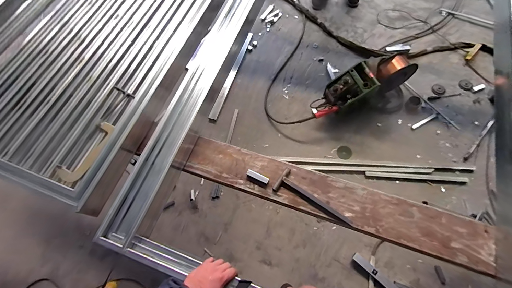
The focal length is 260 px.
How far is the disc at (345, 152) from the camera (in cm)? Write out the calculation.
Opposite edges: (336, 152), (352, 152)
Real size parallel to the image plane ~ 10.2 cm
Size in the image = 352 - 336 = 16 px
Distance = focal length * real size / size in the image = 260 * 10.2 / 16 = 165.8 cm
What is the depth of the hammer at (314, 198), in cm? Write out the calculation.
Opposite edges: (272, 187), (353, 224)
Real size parallel to the image plane ~ 29.9 cm
Size in the image = sqrt((353 - 272)**2 + (224 - 187)**2) = 89 px
Distance = focal length * real size / size in the image = 260 * 29.9 / 89 = 87.3 cm
